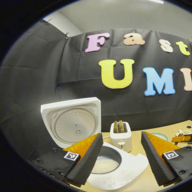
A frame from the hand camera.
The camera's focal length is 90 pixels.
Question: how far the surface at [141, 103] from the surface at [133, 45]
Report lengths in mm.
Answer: 715 mm

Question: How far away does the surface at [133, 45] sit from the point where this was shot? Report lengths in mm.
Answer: 711 mm

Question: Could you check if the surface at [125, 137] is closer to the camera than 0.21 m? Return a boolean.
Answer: false

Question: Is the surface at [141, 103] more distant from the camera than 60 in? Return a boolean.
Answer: false

